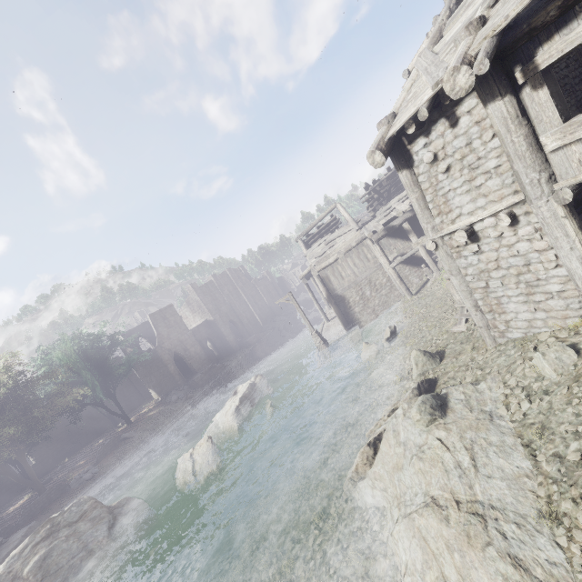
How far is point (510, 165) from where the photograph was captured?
5.84 metres

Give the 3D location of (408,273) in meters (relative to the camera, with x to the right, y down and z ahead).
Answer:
(8.89, -1.34, 21.97)

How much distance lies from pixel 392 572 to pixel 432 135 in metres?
9.26

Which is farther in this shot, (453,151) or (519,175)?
(453,151)

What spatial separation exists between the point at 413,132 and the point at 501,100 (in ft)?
5.95

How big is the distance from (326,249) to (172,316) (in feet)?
84.7

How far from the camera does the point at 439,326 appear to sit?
41.3 ft

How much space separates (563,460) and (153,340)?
44.7 m

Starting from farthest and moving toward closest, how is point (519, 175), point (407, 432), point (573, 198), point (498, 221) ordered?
point (407, 432), point (498, 221), point (519, 175), point (573, 198)

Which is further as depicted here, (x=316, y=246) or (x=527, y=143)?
(x=316, y=246)

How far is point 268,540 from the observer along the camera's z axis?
352 inches

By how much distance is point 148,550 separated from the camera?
39.1 feet

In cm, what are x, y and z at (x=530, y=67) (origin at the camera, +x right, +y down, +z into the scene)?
(411, -383, 500)

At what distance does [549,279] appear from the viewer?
248 inches

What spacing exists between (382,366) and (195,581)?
1028 centimetres

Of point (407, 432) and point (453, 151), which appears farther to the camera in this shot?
point (407, 432)

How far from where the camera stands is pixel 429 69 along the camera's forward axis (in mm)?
6609

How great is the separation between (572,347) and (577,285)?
4.20 ft

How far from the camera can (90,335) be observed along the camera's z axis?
30656 mm

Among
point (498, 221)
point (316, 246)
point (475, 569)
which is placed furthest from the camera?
point (316, 246)

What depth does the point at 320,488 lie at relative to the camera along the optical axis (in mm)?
9352

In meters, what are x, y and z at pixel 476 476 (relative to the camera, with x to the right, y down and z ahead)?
(3.37, 3.37, 5.30)

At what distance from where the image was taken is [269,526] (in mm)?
9469
